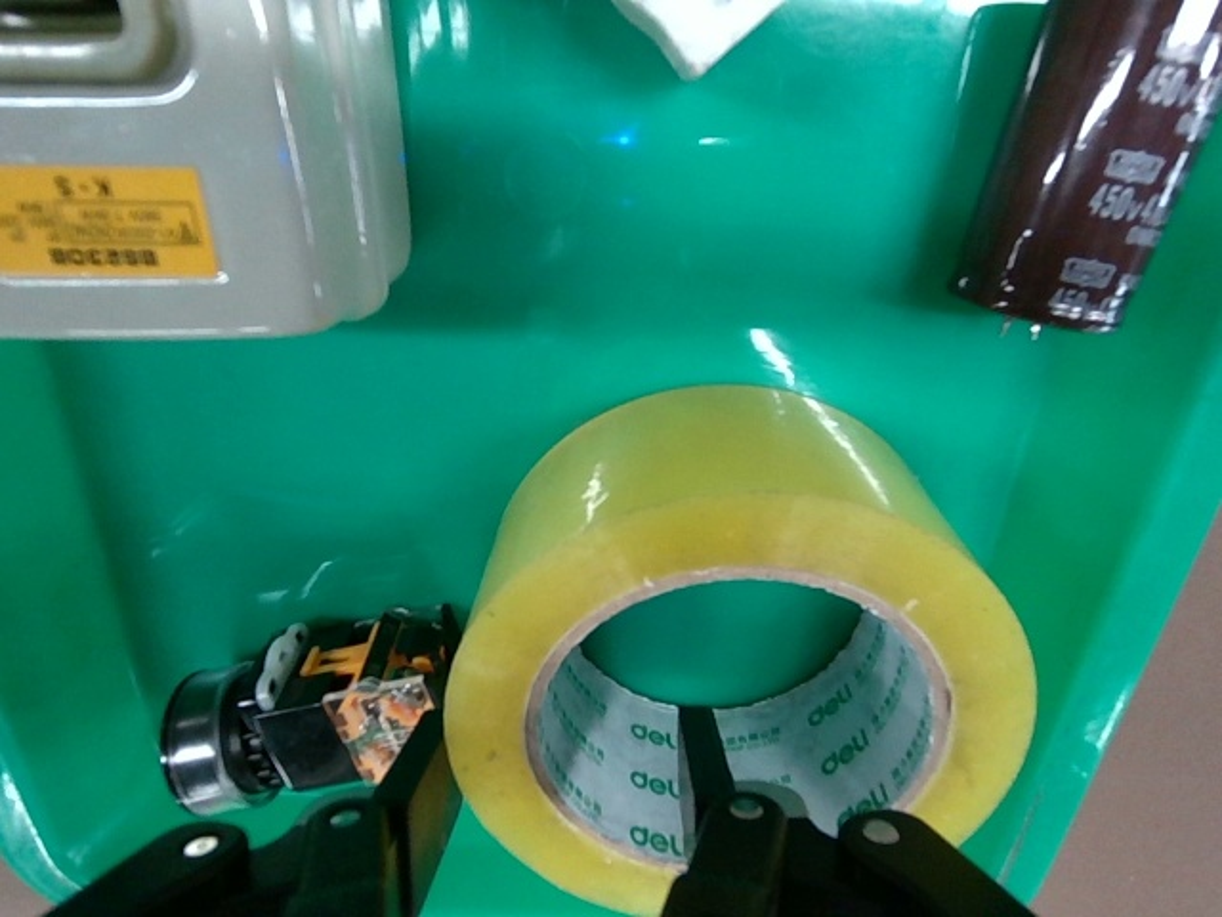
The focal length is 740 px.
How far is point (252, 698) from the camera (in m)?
0.167
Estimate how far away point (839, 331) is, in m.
0.152
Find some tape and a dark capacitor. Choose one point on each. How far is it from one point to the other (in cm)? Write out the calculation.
Tape: pixel (764, 478), depth ≈ 12.1 cm
Dark capacitor: pixel (1098, 163), depth ≈ 11.5 cm
Offset across the image ≈ 7.1 cm
Depth offset = 12.1 - 11.5 = 0.6 cm
Total distance = sqrt(offset across the image^2 + depth offset^2) = sqrt(7.1^2 + 0.6^2) = 7.1 cm
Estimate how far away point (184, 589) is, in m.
0.183
